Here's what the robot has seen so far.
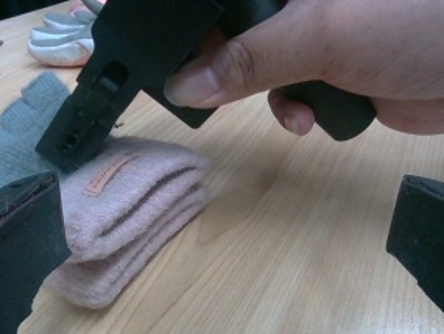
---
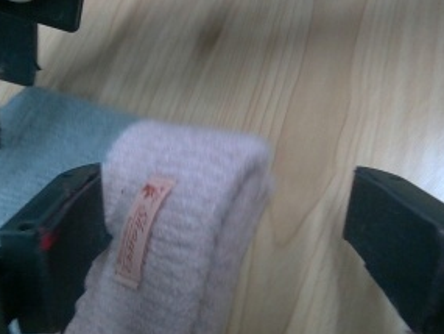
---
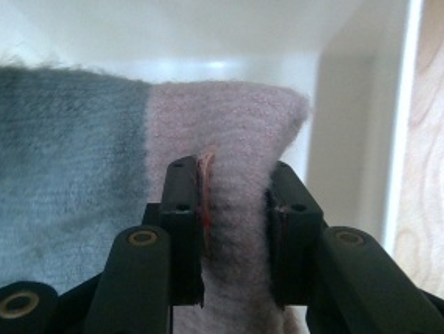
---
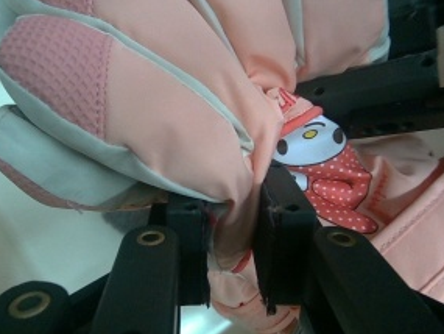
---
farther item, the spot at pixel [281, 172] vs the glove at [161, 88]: the spot at pixel [281, 172]
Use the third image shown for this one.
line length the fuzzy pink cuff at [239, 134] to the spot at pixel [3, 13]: 293 mm
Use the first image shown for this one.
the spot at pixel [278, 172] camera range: 206 mm
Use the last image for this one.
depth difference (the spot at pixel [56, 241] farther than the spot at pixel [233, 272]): 88 mm
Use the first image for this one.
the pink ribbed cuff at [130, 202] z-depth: 133 mm
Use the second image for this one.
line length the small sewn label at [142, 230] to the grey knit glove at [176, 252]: 13 mm
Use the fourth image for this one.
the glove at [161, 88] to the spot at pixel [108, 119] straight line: 13 mm
